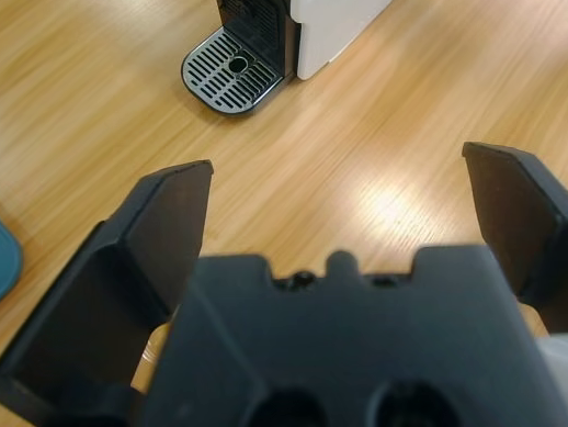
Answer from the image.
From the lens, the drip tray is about 0.322 m away.
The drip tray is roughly 0.084 m across.
